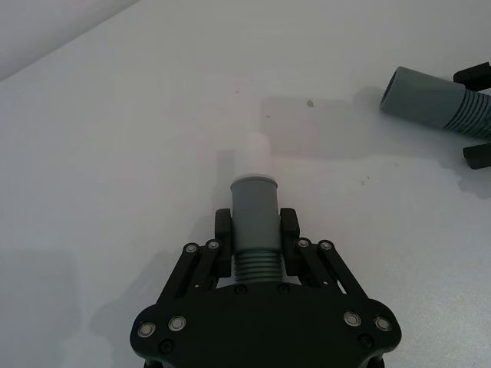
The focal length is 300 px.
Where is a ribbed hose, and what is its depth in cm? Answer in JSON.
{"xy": [256, 266], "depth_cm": 14.4}
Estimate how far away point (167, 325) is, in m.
0.10
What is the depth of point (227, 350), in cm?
9.0
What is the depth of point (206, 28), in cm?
23.9
